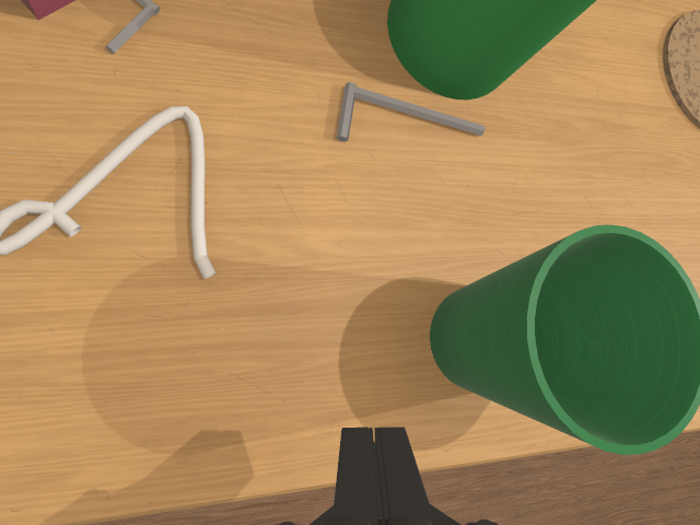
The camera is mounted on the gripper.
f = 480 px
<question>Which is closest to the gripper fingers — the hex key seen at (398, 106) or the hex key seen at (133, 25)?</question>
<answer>the hex key seen at (398, 106)</answer>
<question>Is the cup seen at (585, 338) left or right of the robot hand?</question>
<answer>right</answer>
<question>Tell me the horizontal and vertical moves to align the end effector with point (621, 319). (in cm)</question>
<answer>right 11.1 centimetres and up 1.6 centimetres</answer>
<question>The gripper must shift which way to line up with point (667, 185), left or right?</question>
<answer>right</answer>
